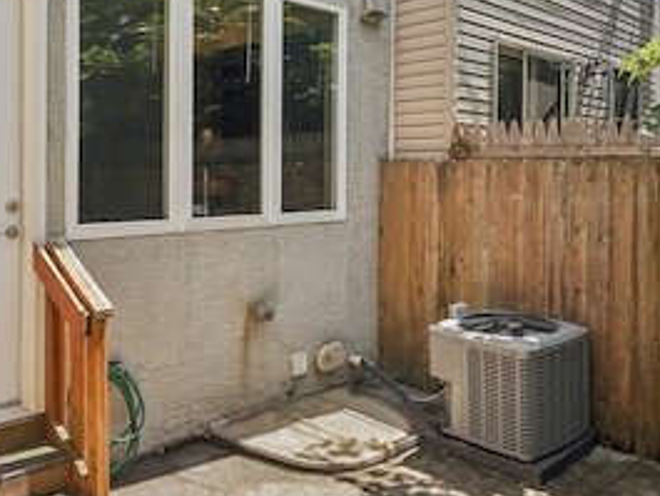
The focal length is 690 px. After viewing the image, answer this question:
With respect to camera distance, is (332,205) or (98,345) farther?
(332,205)

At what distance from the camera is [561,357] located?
4.17 meters

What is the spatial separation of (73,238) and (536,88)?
15.3 feet

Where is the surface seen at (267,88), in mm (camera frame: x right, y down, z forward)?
(-425, -1076, 4461)

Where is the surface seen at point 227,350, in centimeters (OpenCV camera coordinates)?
(-65, 62, 434)

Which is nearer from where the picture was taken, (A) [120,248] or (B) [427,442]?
(A) [120,248]

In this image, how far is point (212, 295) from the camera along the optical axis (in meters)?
4.22

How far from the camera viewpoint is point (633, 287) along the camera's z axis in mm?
4319

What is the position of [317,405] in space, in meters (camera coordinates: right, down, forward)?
(-0.10, 1.04, 4.79)

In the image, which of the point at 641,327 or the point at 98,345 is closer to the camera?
the point at 98,345

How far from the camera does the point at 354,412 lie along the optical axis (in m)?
4.72

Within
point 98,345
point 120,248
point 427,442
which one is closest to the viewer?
point 98,345

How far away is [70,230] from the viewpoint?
345cm

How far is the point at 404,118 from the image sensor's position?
543 centimetres

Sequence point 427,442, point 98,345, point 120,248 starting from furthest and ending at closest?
point 427,442 → point 120,248 → point 98,345

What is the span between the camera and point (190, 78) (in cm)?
393

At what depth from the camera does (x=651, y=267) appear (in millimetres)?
4244

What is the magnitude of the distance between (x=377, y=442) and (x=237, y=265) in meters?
1.36

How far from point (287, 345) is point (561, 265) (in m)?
1.88

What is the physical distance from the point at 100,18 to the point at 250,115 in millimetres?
1211

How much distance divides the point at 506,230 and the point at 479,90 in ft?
4.31

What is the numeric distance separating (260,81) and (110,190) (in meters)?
1.33

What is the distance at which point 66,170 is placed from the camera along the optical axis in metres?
3.38
